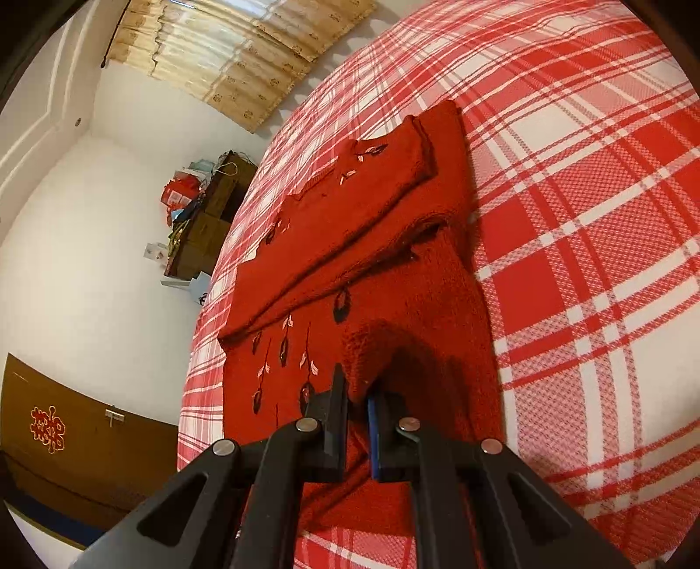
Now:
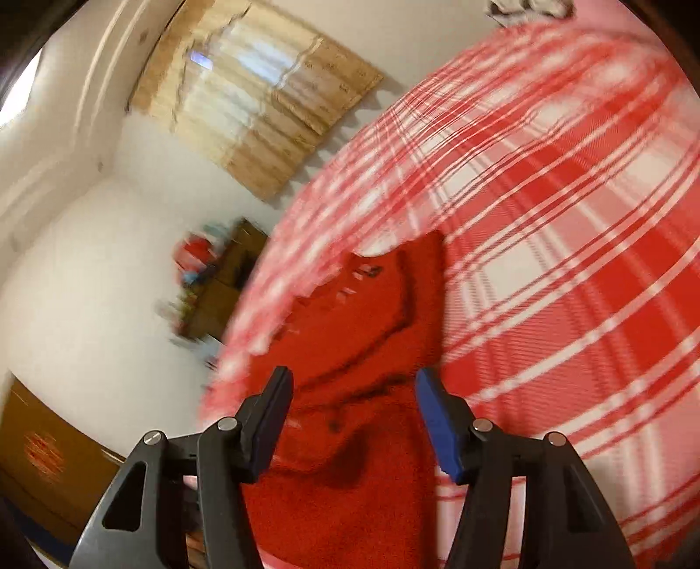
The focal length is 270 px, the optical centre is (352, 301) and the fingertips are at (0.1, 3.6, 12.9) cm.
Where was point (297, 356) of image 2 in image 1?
[291, 248]
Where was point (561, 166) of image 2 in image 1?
[581, 56]
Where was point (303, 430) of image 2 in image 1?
[298, 325]
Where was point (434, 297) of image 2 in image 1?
[456, 153]
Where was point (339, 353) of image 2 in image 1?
[341, 231]
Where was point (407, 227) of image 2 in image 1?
[415, 108]
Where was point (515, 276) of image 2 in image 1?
[549, 130]
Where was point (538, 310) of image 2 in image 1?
[583, 157]
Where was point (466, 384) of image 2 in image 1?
[514, 232]
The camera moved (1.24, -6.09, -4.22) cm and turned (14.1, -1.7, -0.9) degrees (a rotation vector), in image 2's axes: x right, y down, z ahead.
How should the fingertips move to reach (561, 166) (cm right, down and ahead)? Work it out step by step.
Match in image 1: (581, 56)
Lens distortion: too large to triangulate
Estimated depth ≈ 17.2 cm
Right of the camera ≈ 19.8 cm
Down from the camera ≈ -12.8 cm
Offset = (right, down, depth) − fingertips = (19.8, -12.8, 17.2) − (0.1, 3.6, 12.9) = (19.7, -16.4, 4.3) cm
Between the fingers? no
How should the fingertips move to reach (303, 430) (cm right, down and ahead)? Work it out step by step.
Match in image 1: (298, 325)
Lens distortion: too large to triangulate
Estimated depth ≈ 27.2 cm
Right of the camera ≈ -5.4 cm
Down from the camera ≈ 14.2 cm
Offset = (right, down, depth) − fingertips = (-5.4, 14.2, 27.2) − (0.1, 3.6, 12.9) = (-5.5, 10.6, 14.3) cm
Between the fingers? no
